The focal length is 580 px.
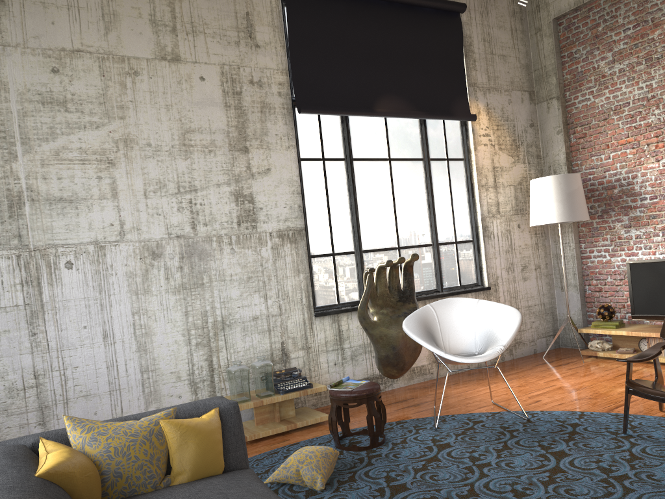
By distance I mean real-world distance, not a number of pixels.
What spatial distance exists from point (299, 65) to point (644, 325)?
5.01 m

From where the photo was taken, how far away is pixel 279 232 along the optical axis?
5836mm

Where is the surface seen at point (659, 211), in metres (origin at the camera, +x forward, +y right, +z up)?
(6.66, 3.79, 0.65)

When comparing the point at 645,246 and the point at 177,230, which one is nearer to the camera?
the point at 177,230

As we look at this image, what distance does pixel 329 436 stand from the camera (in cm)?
493

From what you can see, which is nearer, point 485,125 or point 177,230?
point 177,230

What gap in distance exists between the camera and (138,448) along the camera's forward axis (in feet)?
8.26

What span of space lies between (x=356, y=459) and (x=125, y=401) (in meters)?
2.13

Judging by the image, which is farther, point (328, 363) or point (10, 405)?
point (328, 363)

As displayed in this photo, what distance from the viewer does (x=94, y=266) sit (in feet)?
16.2

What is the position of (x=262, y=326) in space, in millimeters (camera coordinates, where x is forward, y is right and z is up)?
(5699, -691, -578)

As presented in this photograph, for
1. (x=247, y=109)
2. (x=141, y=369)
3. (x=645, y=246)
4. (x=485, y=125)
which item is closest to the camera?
(x=141, y=369)

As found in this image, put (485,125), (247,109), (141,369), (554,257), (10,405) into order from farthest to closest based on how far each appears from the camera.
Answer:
(554,257) > (485,125) > (247,109) > (141,369) > (10,405)

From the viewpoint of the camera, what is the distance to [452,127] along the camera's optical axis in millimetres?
7221

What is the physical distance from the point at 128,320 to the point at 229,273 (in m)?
1.02

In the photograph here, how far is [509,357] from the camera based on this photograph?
7395 millimetres

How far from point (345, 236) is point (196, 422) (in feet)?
12.7

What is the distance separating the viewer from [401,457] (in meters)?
4.24

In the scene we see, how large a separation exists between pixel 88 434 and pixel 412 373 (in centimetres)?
457

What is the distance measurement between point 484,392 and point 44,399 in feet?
13.4

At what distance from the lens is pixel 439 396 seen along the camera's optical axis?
19.4ft

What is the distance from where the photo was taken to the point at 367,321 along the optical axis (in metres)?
5.68

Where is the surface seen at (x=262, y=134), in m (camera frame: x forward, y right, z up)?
(5.79, -0.71, 1.34)
